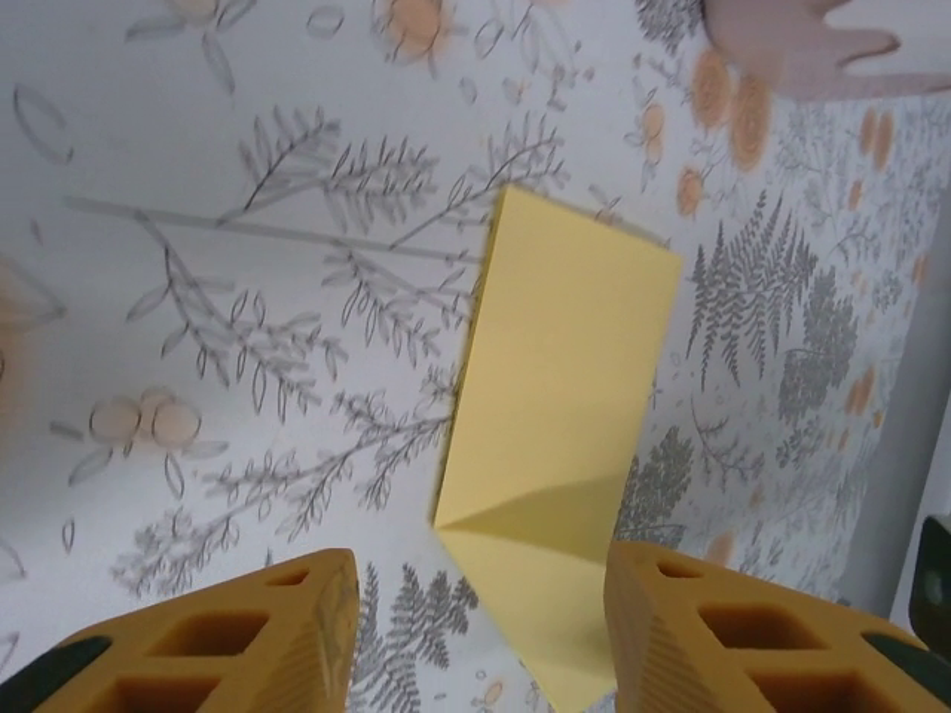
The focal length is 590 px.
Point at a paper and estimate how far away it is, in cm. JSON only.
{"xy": [575, 303], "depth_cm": 19.1}
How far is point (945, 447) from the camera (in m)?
0.64
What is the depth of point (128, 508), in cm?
11.0
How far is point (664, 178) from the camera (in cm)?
21.5
